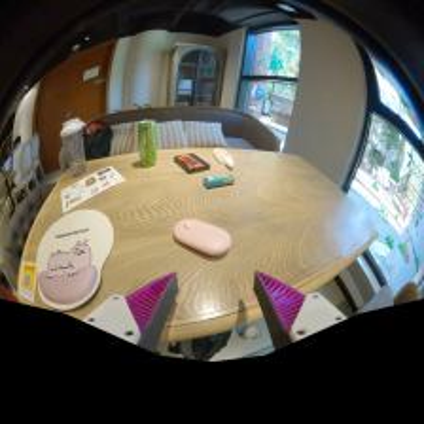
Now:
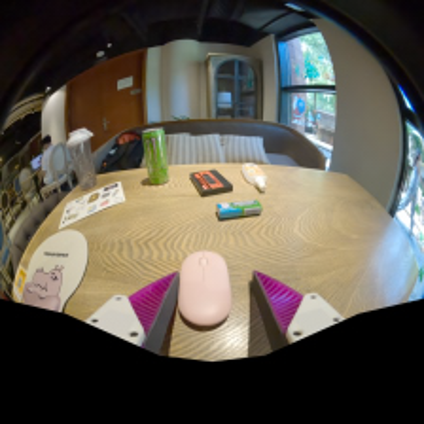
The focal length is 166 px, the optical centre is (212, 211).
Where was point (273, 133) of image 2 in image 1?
[232, 119]
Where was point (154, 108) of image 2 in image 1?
[115, 97]
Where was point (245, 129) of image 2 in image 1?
[205, 116]
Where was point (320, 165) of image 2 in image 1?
[275, 147]
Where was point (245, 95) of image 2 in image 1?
[204, 82]
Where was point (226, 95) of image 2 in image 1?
[186, 82]
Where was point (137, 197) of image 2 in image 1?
[135, 177]
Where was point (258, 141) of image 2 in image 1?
[217, 126]
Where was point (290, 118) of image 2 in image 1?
[247, 104]
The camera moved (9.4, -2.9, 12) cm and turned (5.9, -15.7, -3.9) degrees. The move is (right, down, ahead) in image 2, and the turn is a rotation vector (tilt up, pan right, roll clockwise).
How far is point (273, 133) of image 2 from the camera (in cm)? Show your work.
Same point in image 1: (232, 119)
Lens distortion: too large to triangulate
Estimated depth ≈ 130.2 cm
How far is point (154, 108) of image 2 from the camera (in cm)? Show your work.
Same point in image 1: (115, 97)
Lens distortion: too large to triangulate
Estimated depth ≈ 229.2 cm
